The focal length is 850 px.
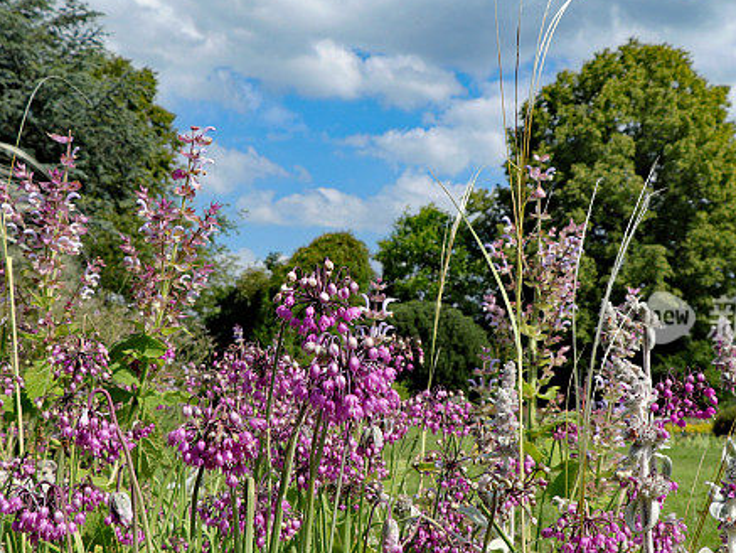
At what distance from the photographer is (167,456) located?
4862mm

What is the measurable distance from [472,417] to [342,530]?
1168 mm

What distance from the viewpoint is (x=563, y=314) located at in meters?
4.12

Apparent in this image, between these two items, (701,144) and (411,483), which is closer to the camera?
(411,483)

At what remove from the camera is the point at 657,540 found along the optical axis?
2.41 m

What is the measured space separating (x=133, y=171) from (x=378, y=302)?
957 inches

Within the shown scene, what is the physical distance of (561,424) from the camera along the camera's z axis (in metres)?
3.62

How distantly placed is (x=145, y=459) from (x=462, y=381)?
1417cm

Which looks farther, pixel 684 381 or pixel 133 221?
pixel 133 221

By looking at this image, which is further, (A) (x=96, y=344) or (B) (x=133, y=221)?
(B) (x=133, y=221)

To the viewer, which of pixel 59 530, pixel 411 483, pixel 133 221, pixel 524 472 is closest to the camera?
pixel 59 530

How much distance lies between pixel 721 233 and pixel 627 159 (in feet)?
10.0

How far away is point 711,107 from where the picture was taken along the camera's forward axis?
26084mm

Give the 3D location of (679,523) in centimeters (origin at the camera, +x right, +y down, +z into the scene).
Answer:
(110, 88, 301)

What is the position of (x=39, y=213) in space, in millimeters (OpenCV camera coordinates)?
(-1567, -299, 4029)

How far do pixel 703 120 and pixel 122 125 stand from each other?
1666 cm

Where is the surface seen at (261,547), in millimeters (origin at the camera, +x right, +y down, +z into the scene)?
(-344, 877, 2708)

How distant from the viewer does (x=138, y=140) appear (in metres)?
25.3

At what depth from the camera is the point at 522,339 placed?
4759 mm

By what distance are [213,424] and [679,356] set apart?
67.0 feet

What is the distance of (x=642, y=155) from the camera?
23.7m

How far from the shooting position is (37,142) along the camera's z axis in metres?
24.5

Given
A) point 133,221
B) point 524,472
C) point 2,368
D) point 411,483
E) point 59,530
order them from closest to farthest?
point 59,530
point 524,472
point 2,368
point 411,483
point 133,221
